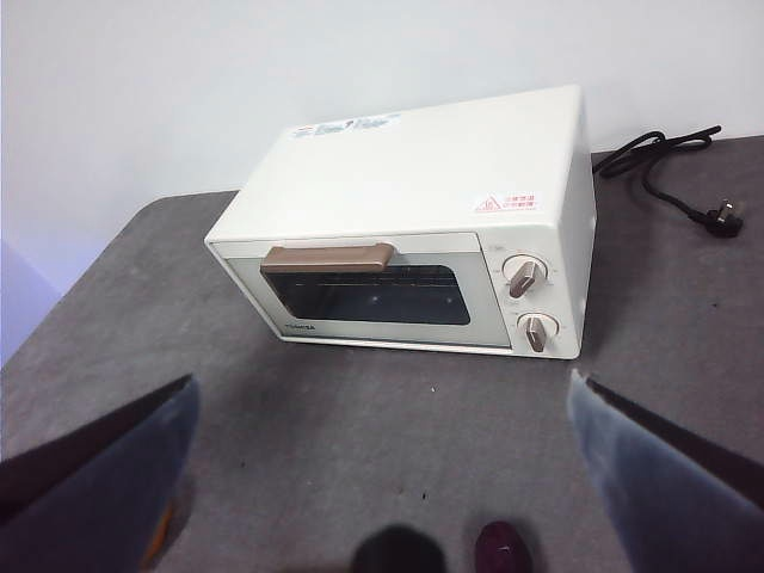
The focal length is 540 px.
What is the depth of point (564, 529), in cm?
44.8
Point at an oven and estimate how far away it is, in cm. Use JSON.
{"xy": [419, 204], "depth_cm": 47.6}
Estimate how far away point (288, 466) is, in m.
0.578
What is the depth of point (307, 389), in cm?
64.4
